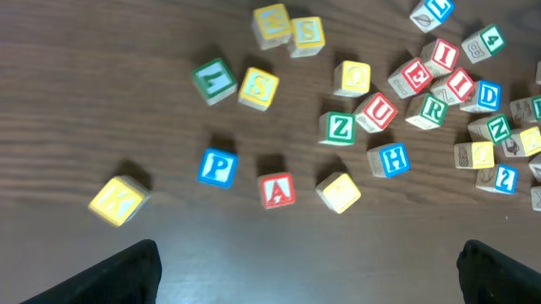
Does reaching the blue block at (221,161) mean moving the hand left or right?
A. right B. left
B
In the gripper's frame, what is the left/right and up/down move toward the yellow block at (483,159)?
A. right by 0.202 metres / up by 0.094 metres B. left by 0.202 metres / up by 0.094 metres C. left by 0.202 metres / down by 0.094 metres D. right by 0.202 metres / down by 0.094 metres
D
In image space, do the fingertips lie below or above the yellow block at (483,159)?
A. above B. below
B
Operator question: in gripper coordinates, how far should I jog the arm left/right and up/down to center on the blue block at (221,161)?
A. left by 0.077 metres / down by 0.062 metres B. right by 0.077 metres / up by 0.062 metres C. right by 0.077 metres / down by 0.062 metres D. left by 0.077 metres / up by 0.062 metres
A
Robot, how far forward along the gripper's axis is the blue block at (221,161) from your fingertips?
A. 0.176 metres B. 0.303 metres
A
